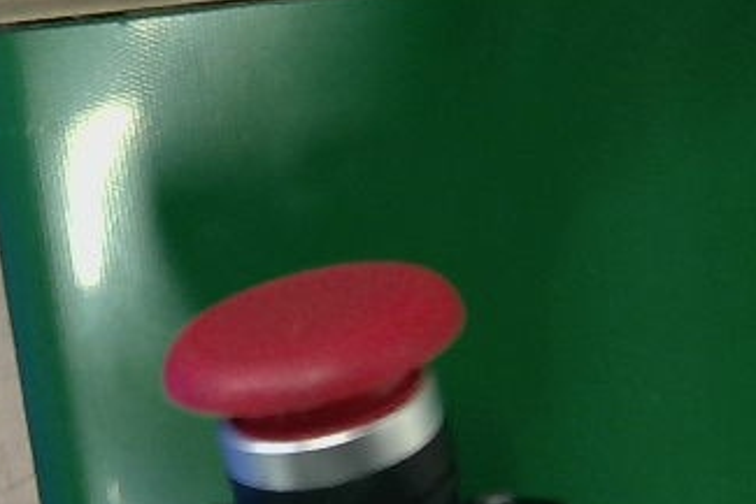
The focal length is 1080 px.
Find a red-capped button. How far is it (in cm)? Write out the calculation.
Pixel: (298, 344)
Opposite edges: (171, 350), (456, 332)
Apparent span = √((456 − 171)² + (350 − 332)²) = 286 px
Physical span ≈ 4.0 cm
Depth = focal length × physical span / apparent span = 1080 × 4.0 / 286 = 15.1 cm
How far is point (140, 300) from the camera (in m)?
0.208
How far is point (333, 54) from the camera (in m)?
0.200
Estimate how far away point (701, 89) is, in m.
0.204
